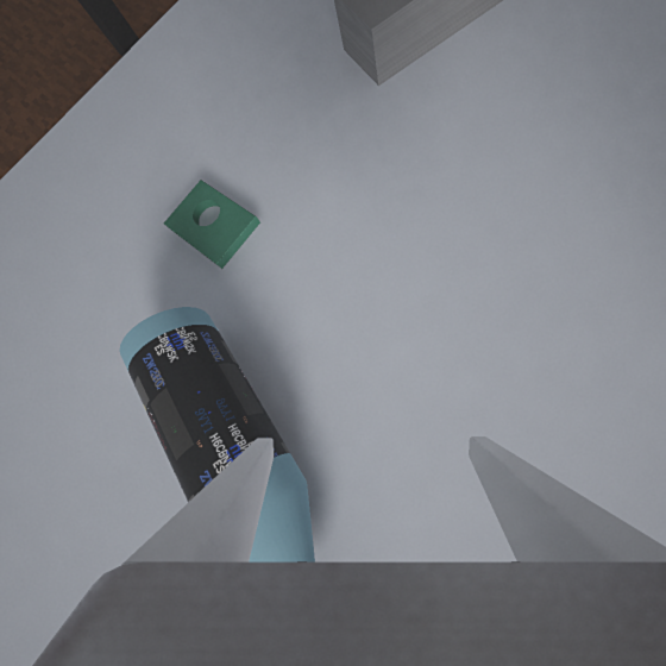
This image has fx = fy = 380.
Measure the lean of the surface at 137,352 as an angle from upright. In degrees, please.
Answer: 74
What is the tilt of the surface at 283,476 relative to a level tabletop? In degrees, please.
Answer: 63
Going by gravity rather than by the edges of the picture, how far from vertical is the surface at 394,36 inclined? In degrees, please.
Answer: 0
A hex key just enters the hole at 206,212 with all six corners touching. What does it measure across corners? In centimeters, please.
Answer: 2.4
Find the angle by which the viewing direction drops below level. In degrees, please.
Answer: 70
